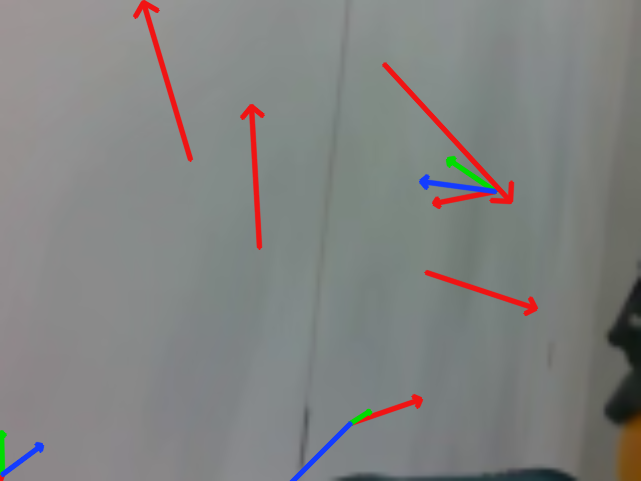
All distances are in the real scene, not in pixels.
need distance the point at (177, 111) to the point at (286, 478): 0.287 m.
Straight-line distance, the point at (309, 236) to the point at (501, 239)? 0.448 m.
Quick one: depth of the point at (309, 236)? 0.619 m.
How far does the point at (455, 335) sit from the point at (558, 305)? 0.435 m.
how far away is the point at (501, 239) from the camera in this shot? 1.011 m.
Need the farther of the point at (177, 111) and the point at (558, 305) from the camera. The point at (558, 305).
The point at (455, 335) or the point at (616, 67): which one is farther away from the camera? The point at (616, 67).
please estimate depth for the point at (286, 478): 0.632 m.
